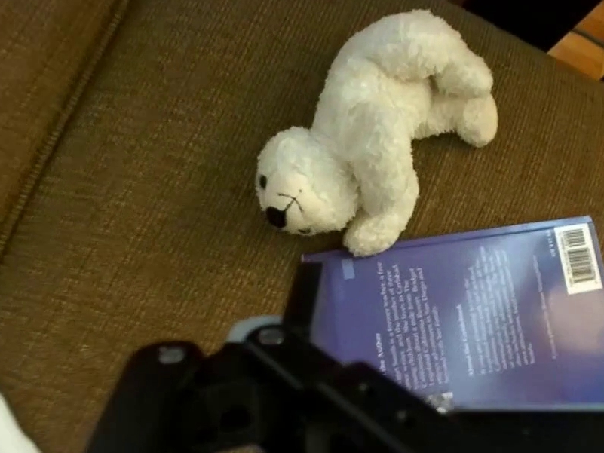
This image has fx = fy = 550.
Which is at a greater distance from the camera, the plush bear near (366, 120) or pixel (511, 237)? pixel (511, 237)
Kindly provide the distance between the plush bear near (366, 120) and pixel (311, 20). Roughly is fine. 5 inches
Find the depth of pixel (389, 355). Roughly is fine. 14 inches
